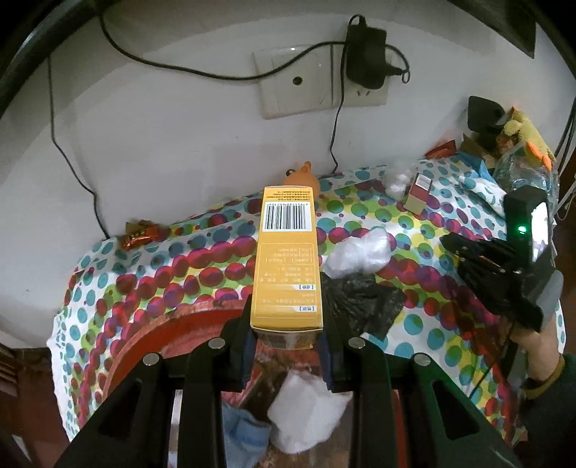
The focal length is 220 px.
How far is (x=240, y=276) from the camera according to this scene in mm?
253

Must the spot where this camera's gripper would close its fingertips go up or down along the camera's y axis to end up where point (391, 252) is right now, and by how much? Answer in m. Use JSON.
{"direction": "up", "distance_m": 0.024}

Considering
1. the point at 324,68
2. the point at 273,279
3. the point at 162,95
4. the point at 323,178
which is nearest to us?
the point at 273,279

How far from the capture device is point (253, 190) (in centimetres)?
31.7

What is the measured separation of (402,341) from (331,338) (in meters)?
0.167

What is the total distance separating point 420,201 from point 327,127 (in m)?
0.160

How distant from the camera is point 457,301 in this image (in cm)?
20.4

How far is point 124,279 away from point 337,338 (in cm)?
30.5

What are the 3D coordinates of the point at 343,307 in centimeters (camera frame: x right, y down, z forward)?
(5.1, 5.7, 18.8)

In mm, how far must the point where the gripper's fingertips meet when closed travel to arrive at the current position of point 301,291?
40

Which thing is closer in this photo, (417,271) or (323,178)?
(417,271)

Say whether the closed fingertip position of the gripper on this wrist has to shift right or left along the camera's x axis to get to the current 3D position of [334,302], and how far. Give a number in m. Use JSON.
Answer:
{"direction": "right", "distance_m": 0.043}

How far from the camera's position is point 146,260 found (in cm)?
27.4

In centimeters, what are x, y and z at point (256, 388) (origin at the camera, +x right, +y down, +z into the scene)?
(-2.5, 12.0, 15.5)

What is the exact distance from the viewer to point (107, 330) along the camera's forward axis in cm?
21.5

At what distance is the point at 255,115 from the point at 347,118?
0.123 metres

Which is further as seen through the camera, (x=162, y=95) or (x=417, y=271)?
(x=417, y=271)

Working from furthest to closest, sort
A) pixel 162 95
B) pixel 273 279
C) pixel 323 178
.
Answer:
pixel 323 178, pixel 162 95, pixel 273 279

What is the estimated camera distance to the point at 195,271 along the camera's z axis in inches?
10.22

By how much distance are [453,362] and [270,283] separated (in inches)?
9.24

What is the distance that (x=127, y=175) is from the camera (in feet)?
0.730

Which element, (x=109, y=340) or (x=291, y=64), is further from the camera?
(x=109, y=340)

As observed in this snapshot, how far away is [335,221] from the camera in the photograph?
0.283 meters

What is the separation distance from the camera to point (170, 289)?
9.83 inches

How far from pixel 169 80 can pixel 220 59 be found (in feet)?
0.184

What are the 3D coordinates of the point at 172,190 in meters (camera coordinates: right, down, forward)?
(-0.157, -0.073, 0.269)

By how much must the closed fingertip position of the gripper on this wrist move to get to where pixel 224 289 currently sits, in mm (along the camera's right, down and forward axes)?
(-72, 17, 113)
